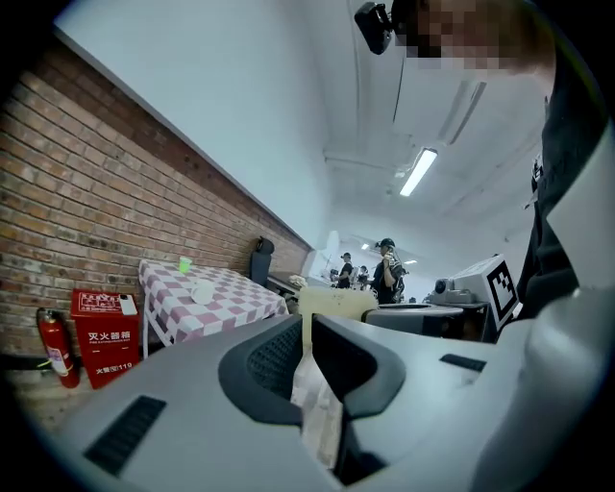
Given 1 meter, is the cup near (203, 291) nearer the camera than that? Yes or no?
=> Yes.
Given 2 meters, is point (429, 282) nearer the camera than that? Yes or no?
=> No.
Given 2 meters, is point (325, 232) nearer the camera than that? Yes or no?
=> No.
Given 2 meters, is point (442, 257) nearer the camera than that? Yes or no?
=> No.
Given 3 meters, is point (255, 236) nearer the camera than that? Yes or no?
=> Yes.
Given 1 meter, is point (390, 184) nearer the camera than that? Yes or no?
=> No.
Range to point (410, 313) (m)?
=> I'd estimate 0.11 meters.
